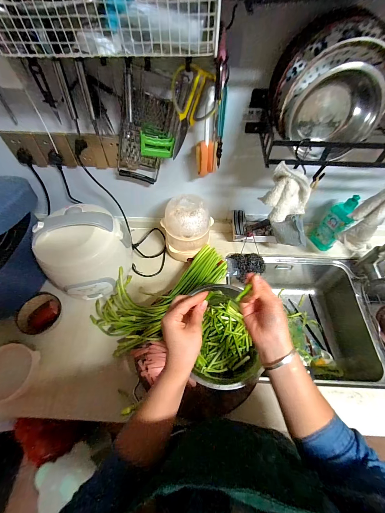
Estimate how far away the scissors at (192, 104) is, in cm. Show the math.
Opposite edges: (177, 68), (179, 151)
True size across the view ≈ 17.8 cm
Size in pixels = √((179 - 177)² + (151 - 68)²) = 83 px
Focal length ≈ 230 px
Depth = focal length · true size / size in pixels = 230 · 17.8 / 83 = 49.3 cm
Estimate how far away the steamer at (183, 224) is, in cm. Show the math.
Opposite edges: (186, 194), (186, 262)
True size across the view ≈ 20.6 cm
Size in pixels = 262 - 194 = 68 px
Depth = focal length · true size / size in pixels = 230 · 20.6 / 68 = 69.7 cm
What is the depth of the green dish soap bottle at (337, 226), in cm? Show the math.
Opposite edges: (359, 195), (314, 246)
True size across the view ≈ 21.5 cm
Size in pixels = √((359 - 314)² + (246 - 195)²) = 68 px
Depth = focal length · true size / size in pixels = 230 · 21.5 / 68 = 72.7 cm
